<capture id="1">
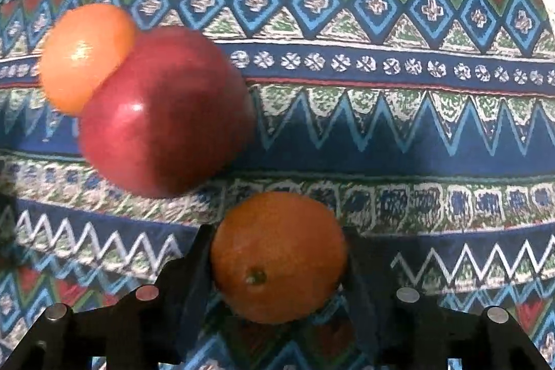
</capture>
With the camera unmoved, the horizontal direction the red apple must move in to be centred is right.
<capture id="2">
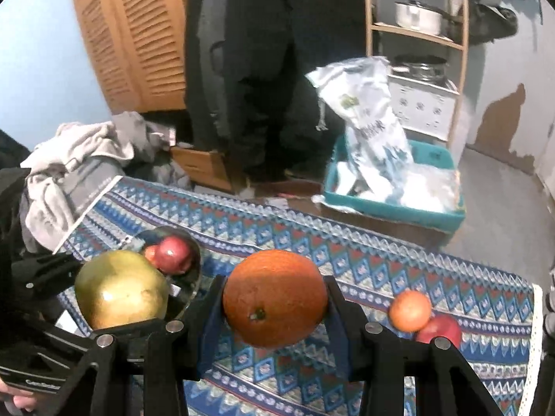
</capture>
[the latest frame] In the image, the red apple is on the right.
